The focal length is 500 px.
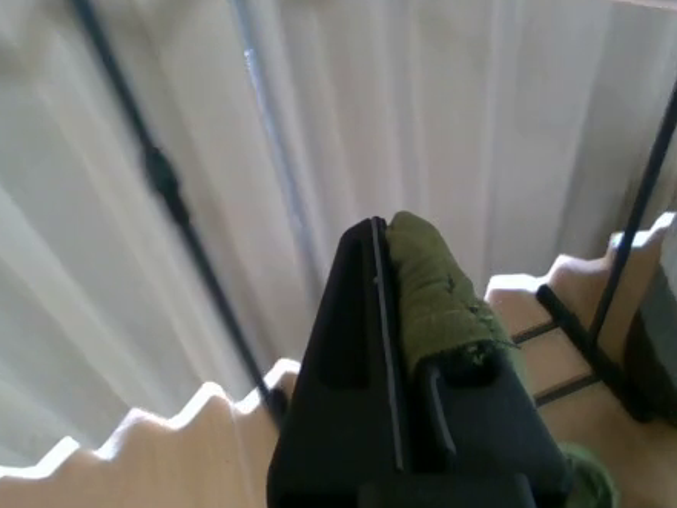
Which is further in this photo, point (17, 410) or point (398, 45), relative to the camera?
point (17, 410)

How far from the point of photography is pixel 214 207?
889mm

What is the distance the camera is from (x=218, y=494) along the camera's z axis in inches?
43.14

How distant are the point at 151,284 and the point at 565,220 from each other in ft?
3.049

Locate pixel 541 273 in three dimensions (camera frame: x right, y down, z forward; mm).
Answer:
(532, 51, 1311)

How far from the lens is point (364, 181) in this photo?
36.49 inches

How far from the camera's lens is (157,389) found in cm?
113.3

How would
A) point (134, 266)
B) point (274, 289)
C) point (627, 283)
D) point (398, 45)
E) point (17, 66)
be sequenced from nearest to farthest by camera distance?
point (17, 66), point (398, 45), point (134, 266), point (274, 289), point (627, 283)

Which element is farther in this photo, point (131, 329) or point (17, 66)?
point (131, 329)

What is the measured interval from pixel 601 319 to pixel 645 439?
0.261m

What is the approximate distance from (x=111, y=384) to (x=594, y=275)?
1.232 meters

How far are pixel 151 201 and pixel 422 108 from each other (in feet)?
1.556

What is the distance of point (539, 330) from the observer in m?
1.239

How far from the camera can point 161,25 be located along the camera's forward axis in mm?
658

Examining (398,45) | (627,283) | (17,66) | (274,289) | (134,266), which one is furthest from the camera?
(627,283)

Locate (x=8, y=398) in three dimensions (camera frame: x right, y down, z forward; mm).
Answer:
(-659, 288, 1006)

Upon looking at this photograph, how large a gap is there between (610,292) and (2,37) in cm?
110.1

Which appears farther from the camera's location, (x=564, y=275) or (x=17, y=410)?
(x=564, y=275)

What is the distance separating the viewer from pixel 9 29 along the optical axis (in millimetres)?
593

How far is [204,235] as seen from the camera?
908 mm

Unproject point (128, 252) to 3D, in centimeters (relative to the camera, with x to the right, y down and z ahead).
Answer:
(-36.5, -0.3, 87.4)

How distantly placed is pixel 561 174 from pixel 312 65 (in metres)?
0.611

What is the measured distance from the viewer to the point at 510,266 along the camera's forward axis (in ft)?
4.122
